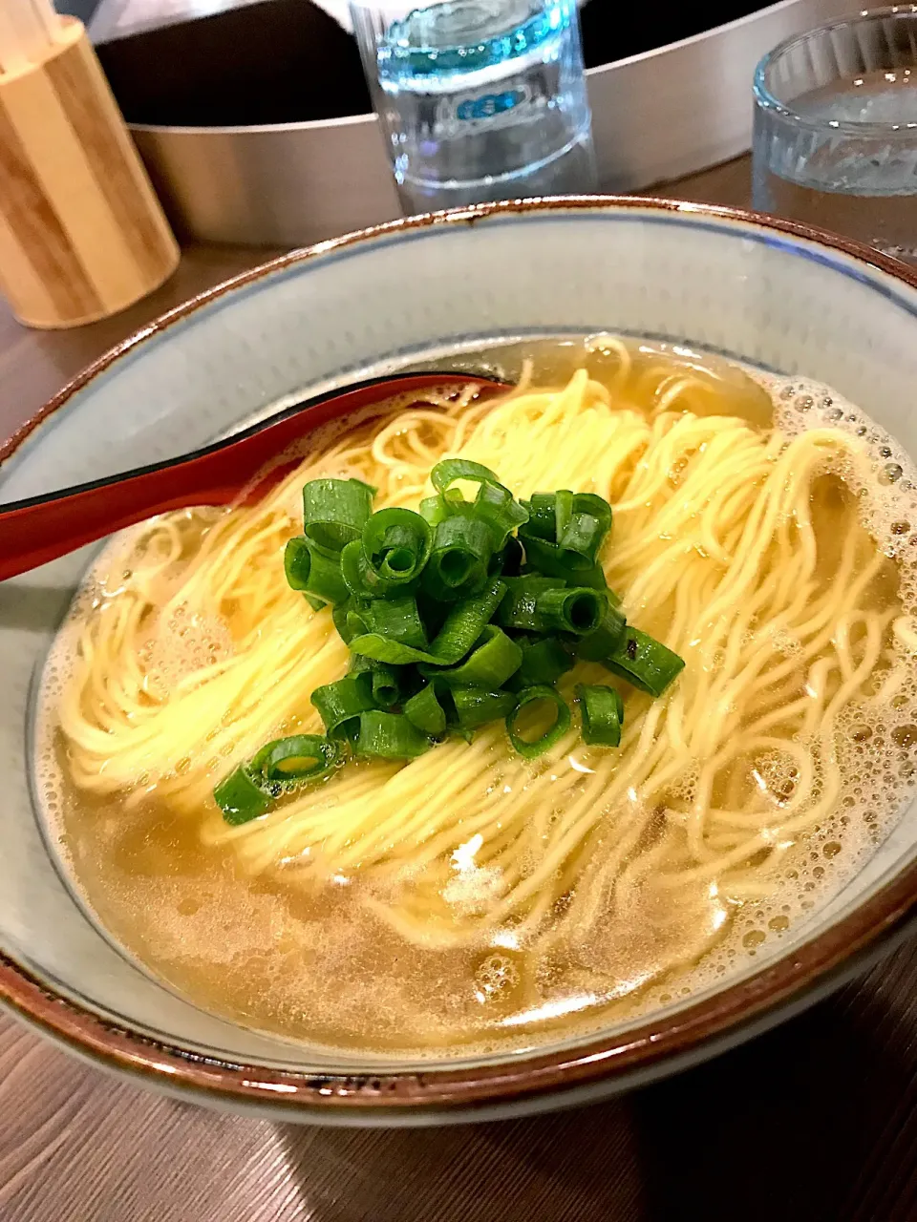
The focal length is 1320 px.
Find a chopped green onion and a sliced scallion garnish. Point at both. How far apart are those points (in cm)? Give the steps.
Chopped green onion: pixel (446, 636), depth ~ 25.1 cm
Sliced scallion garnish: pixel (645, 662), depth ~ 25.9 cm
Offset in the image plane ~ 3.9 cm
Depth offset = 25.9 - 25.1 = 0.8 cm
Distance = sqrt(offset in the image plane**2 + depth offset**2) = sqrt(3.9**2 + 0.8**2) = 4.0 cm
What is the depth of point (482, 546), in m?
0.26
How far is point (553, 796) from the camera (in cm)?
25.7
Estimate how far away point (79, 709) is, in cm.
29.2
